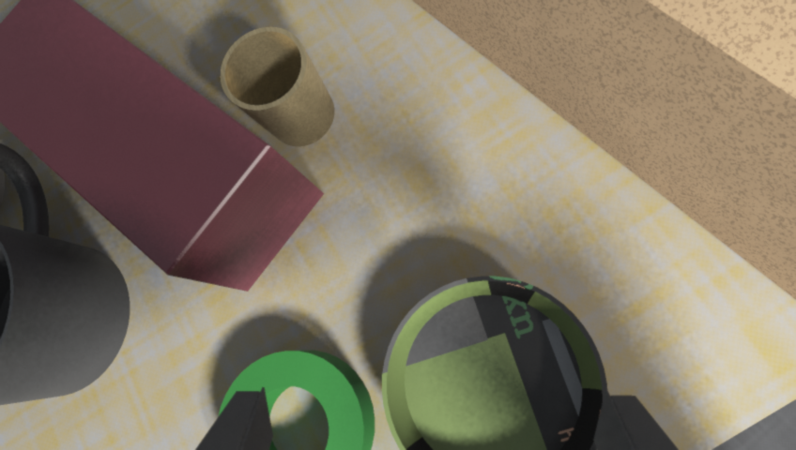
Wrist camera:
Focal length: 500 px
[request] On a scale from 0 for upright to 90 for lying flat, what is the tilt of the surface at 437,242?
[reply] about 90°
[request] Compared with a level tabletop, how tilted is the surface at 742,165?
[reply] about 90°
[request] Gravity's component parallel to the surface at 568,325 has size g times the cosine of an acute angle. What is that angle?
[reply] about 10°
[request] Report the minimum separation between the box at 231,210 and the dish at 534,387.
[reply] about 3 inches
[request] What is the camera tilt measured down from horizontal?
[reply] about 74°
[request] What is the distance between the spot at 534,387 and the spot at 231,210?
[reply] about 5 inches
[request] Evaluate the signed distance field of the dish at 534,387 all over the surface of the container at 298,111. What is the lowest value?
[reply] about 4 inches
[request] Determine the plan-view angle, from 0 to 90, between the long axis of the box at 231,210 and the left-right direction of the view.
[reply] about 38°
